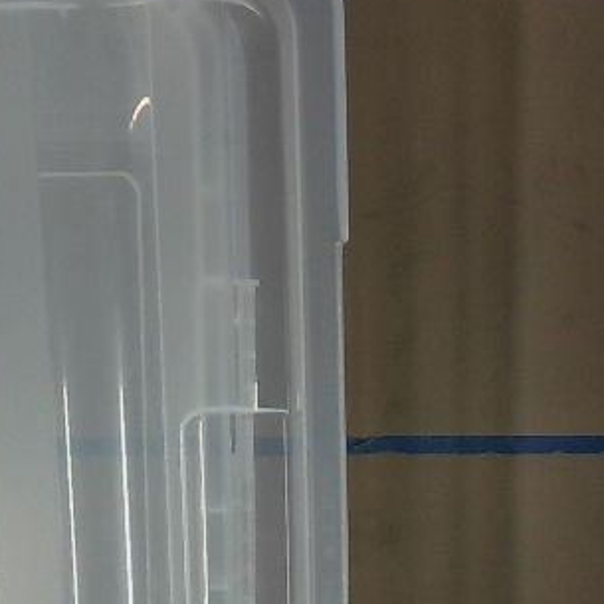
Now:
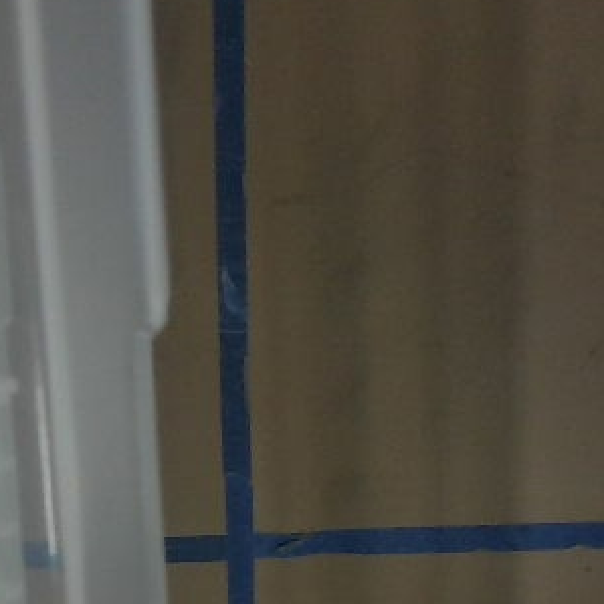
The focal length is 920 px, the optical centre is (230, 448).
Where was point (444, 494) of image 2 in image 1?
[466, 413]
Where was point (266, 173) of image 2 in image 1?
[353, 199]
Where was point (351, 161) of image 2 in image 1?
[408, 192]
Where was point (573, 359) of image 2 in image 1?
[552, 324]
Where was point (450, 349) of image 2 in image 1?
[471, 316]
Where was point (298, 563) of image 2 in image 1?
[366, 458]
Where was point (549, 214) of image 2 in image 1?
[536, 229]
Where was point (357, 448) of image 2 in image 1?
[408, 381]
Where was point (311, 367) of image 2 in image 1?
[379, 326]
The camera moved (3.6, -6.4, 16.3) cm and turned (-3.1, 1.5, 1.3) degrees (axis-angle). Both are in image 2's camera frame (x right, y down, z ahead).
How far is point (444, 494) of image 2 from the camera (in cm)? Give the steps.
In image 1: (466, 413)
Lens distortion: small
Without the rotation = (466, 413) rotated by (3.1, -1.5, -1.3) degrees = (440, 358)
Shift in y = 358 − 494 = -136 px
Pixels from centre = 358 − 448 = -90 px
Depth = (focal length × move down − pixels from centre × move ahead) / shift = (920 × (-6.4) − (-90) × 16.3) / (-136) = (-5888 − (-1467)) / (-136) = -4421 / (-136) = 32.5 cm
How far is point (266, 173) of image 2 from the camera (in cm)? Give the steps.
In image 1: (353, 199)
Lens distortion: small
Without the rotation = (353, 199) rotated by (3.1, -1.5, -1.3) degrees = (324, 143)
Shift in x = 324 − 266 = 58 px
Pixels from centre = 324 − 230 = 94 px
Depth = (focal length × move right − pixels from centre × move ahead) / shift = (920 × 3.6 − 94 × 16.3) / 58 = (3312 − 1532.2) / 58 = 1779.8 / 58 = 30.7 cm
